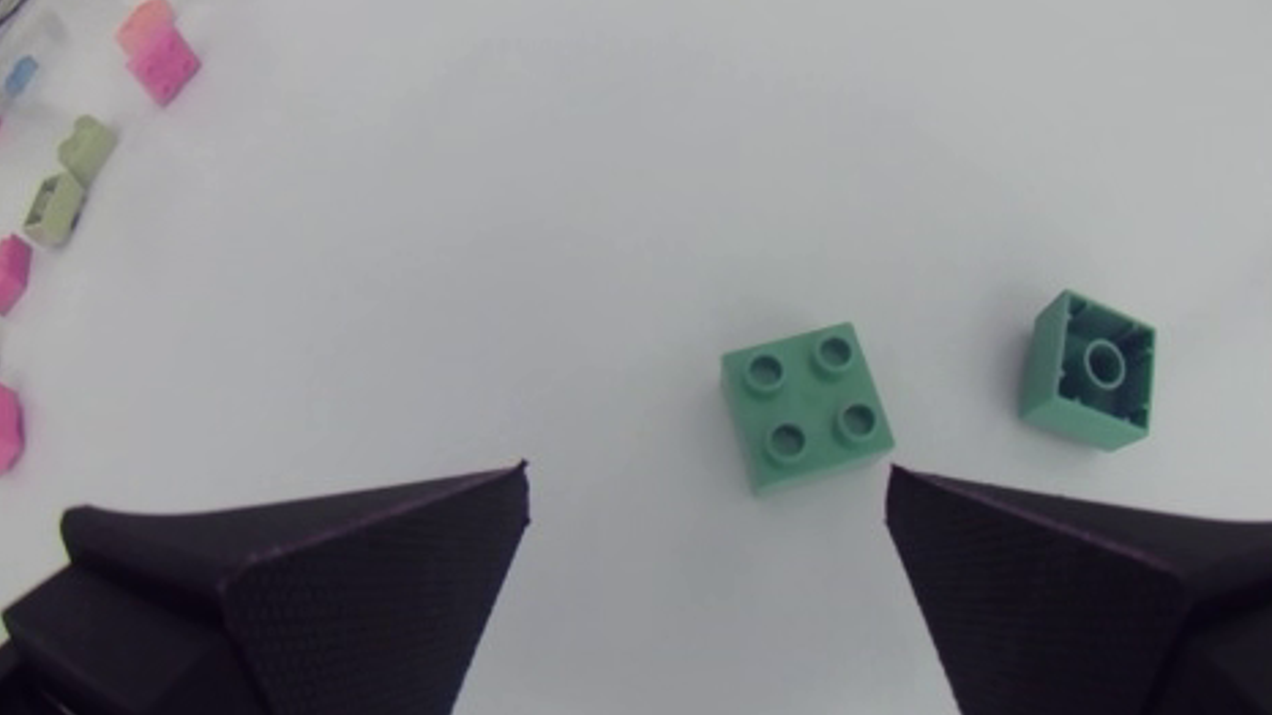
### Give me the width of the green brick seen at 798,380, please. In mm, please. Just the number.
32

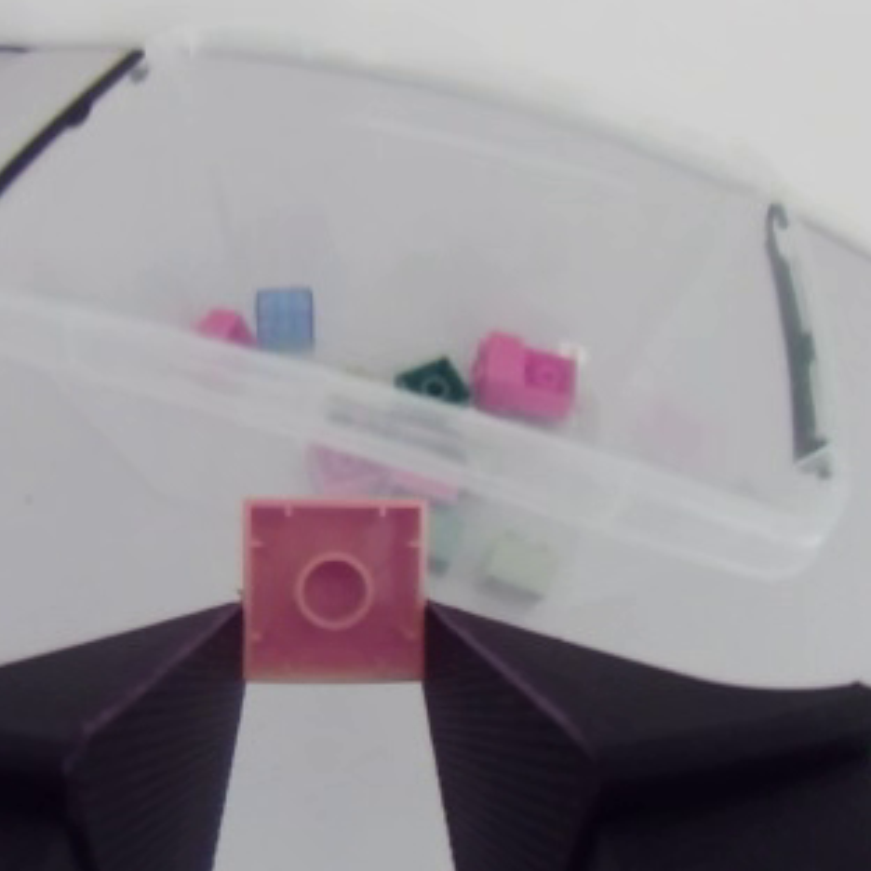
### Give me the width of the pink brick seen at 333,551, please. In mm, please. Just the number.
29

